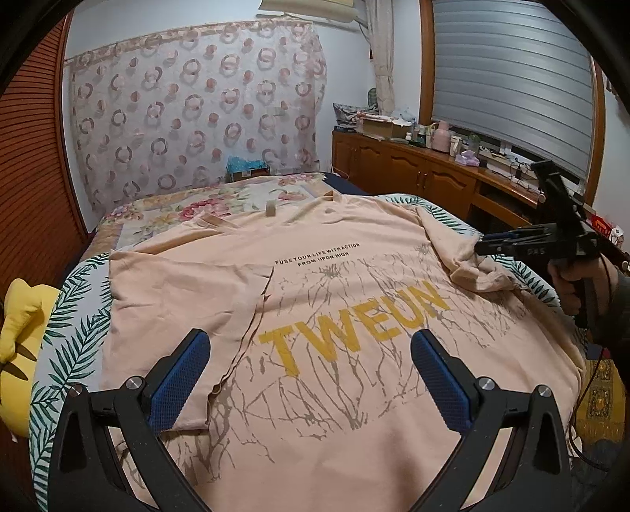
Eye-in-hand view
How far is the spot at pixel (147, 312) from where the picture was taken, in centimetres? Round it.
That's 19 centimetres.

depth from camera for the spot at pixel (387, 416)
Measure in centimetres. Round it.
About 13 centimetres.

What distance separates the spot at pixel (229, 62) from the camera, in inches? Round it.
Estimated at 53 inches.

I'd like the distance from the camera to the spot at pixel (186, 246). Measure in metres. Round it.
0.28 metres from the camera.

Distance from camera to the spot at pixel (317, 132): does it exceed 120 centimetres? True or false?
True

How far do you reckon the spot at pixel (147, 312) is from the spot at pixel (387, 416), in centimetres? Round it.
Looks like 22 centimetres.

